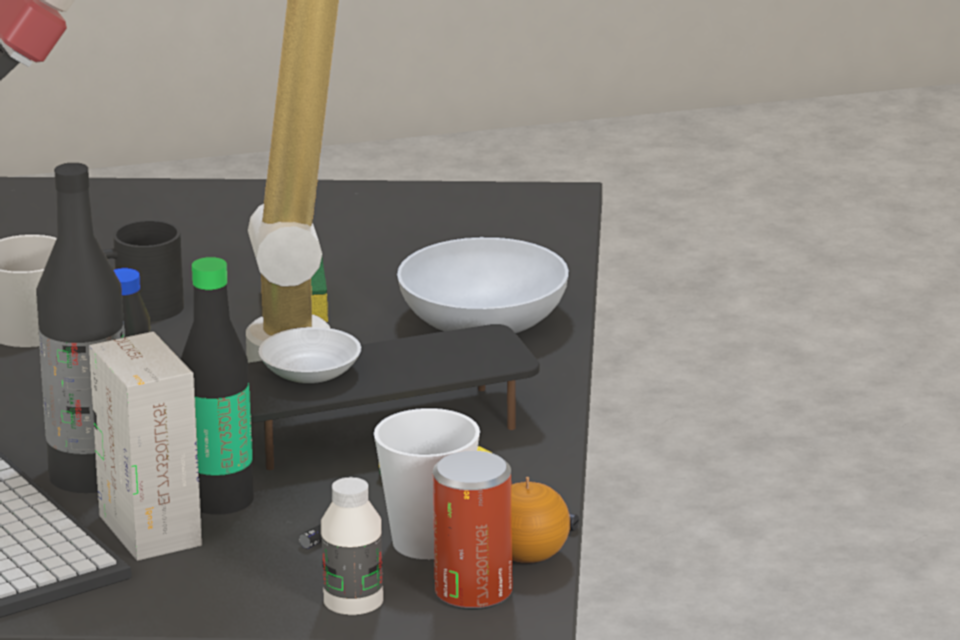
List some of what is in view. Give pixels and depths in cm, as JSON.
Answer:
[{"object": "bottle", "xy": [70, 330], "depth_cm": 339.4}]

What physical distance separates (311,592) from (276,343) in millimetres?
339

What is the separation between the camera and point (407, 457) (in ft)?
10.792

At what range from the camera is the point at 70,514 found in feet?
11.145

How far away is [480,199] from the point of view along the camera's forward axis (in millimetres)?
4050

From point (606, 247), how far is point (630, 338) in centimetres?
31.8

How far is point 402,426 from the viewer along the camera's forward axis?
132.38 inches

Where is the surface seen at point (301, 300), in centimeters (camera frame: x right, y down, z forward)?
(-17.0, -1.9, 365.8)

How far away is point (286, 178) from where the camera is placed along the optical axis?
11.812ft

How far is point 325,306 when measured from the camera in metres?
3.770

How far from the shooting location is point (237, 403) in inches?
133.26

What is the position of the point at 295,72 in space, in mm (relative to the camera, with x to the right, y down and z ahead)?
(-171, -229, 3559)

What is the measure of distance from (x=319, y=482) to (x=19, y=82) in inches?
103.23

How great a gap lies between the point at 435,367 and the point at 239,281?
391 mm

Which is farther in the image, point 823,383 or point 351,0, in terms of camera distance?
point 351,0

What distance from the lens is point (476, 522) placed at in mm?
3222

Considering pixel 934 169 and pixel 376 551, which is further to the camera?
pixel 934 169

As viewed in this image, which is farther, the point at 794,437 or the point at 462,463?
the point at 794,437
